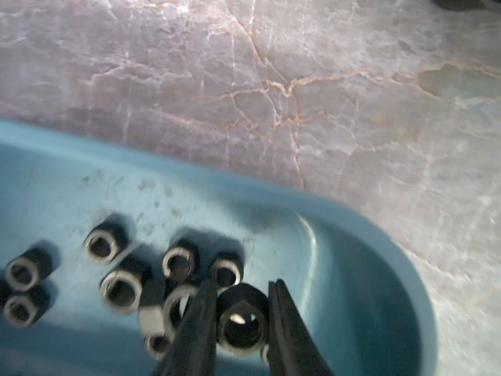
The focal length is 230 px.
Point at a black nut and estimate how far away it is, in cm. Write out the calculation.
Position in the image: (30, 268)
Endpoints: (19, 256), (38, 283)
Size in the image = sqrt((38 - 19)^2 + (283 - 256)^2) = 33 px
True size: about 1.7 cm
Distance from the camera = focal length * true size / size in the image = 230 * 1.7 / 33 = 11.8 cm
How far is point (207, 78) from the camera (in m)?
0.12
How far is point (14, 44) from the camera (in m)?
0.12
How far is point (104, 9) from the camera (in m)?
0.12
